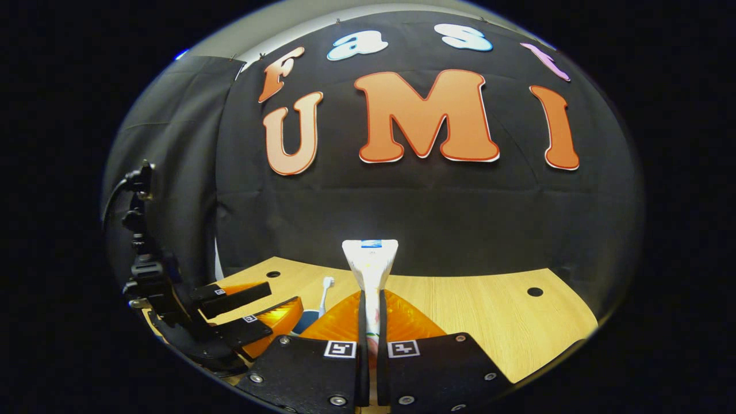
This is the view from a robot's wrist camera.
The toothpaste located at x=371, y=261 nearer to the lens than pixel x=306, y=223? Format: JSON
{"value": true}
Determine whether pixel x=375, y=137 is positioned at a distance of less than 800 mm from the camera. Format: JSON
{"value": true}
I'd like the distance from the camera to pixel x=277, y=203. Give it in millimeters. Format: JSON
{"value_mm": 634}
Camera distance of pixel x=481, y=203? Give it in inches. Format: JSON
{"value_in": 16.3}
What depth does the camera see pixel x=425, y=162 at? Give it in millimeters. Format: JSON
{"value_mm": 419}
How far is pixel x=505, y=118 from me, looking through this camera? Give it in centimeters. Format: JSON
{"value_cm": 30.6}
